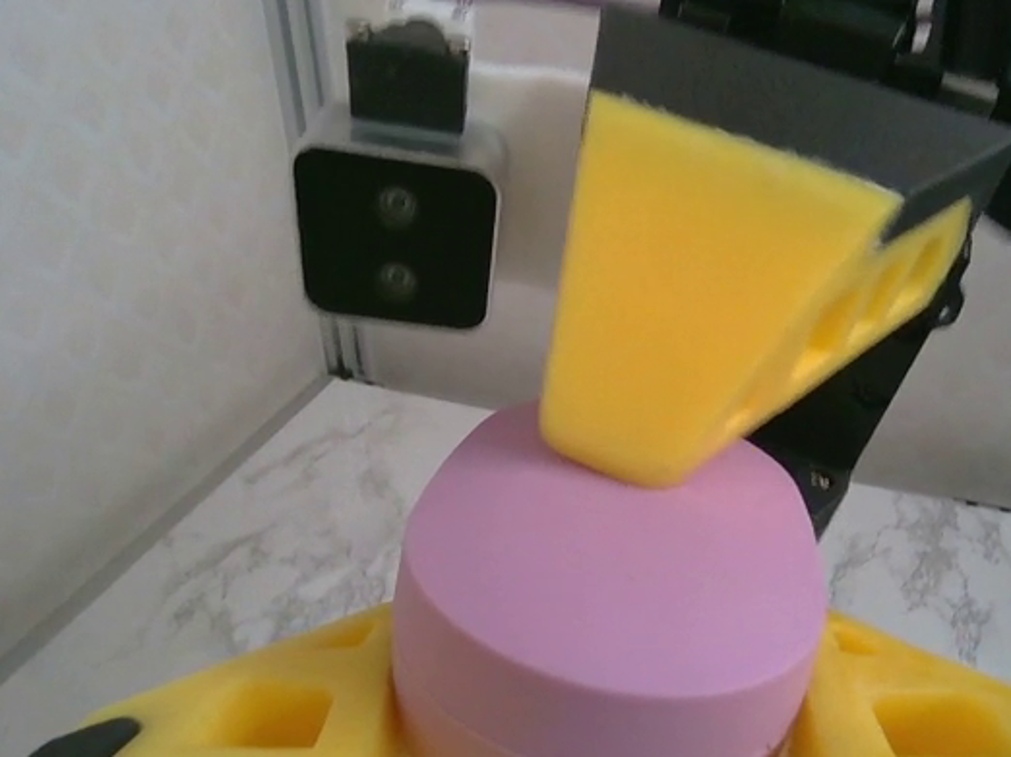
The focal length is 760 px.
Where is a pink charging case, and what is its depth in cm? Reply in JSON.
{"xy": [607, 639], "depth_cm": 5.9}
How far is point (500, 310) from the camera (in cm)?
78.0
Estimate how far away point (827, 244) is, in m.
0.068
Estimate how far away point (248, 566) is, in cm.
56.9
